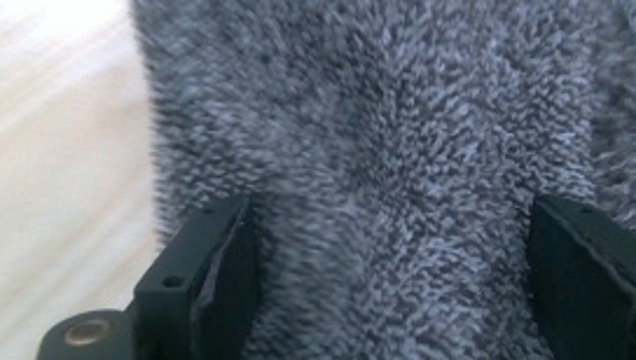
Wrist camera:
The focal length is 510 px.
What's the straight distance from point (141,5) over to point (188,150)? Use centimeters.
Somewhere around 3.0 centimeters.
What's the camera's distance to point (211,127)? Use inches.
3.7 inches from the camera.
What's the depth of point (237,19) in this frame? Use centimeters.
9.9 centimeters or so.
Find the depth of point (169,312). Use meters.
Roughly 0.065 meters from the viewpoint.
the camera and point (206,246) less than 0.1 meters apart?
Yes.
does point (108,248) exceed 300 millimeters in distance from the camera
No.
